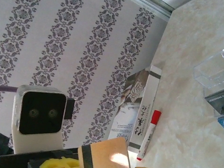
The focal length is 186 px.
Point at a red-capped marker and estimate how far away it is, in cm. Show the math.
Location: (149, 135)
Opposite edges: (138, 159), (158, 110)
Span in pixels = √((158 − 138)² + (159 − 110)²) = 53 px
Physical span ≈ 14.6 cm
Distance from the camera = focal length × physical span / span in pixels = 186 × 14.6 / 53 = 51.2 cm
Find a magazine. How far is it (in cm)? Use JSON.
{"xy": [136, 108], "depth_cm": 55.9}
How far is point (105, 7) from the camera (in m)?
0.68
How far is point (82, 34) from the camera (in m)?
0.67
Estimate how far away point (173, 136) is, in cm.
42.4
